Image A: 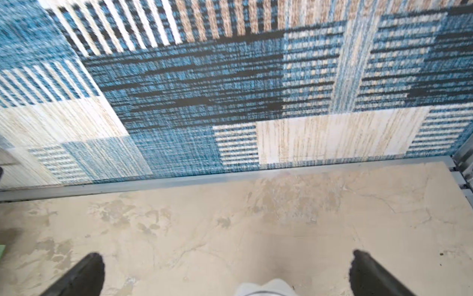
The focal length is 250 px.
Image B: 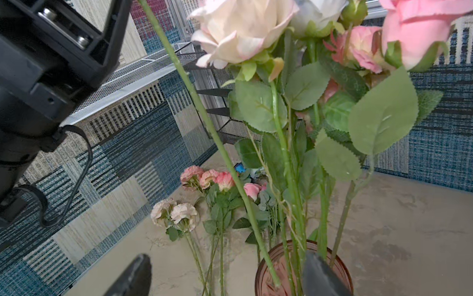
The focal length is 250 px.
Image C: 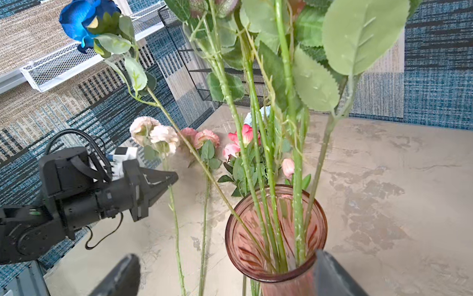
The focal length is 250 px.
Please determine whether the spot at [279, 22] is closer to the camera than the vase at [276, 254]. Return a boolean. True
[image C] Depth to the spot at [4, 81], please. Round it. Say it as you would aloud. Fifty-four centimetres.
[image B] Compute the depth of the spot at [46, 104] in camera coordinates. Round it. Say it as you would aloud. Fifteen centimetres.
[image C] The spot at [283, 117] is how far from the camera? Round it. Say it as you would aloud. Twenty-two centimetres.
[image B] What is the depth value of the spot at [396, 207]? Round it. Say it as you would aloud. Fifty-seven centimetres.
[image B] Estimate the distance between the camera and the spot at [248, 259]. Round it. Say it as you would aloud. Fifty-eight centimetres.
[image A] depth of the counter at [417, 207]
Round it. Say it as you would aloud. Forty centimetres.
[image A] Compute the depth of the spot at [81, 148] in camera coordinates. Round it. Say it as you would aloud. Forty-four centimetres.
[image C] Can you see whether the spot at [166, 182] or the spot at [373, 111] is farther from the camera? The spot at [373, 111].
